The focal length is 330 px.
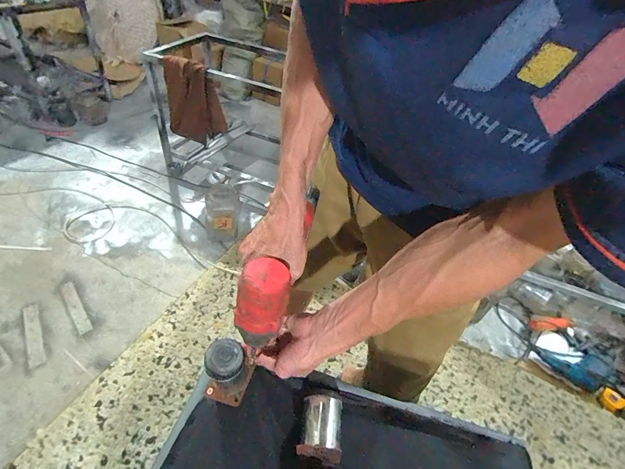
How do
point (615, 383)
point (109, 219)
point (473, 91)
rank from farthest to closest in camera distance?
point (109, 219) → point (615, 383) → point (473, 91)

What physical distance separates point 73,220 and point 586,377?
7.253 feet

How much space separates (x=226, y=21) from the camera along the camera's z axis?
238.1cm

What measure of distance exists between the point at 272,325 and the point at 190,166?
5.459 ft

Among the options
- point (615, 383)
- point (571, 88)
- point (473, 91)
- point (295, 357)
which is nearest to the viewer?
point (571, 88)

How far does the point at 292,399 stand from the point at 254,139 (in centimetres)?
194.0

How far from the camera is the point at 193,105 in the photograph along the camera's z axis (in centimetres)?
142.8

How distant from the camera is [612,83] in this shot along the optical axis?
142mm

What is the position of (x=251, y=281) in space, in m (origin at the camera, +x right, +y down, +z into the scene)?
(-0.068, 0.052, 0.367)

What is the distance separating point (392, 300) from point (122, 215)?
156.6cm

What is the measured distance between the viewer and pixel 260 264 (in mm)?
385

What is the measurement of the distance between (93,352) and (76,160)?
4.239ft

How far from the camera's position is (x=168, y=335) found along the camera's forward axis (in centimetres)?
115.0

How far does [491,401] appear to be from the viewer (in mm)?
1114

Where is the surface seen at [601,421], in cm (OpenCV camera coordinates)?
(94.9, 61.4, 111.1)

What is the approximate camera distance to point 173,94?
1.41 metres

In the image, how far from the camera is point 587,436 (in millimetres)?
1069

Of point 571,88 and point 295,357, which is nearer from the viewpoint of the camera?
point 571,88

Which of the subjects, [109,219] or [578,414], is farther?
[109,219]

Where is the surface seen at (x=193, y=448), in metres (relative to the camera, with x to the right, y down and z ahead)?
(-0.155, 0.277, 0.432)

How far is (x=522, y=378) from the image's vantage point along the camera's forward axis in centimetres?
119.3

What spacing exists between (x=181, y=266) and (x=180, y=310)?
0.22 meters
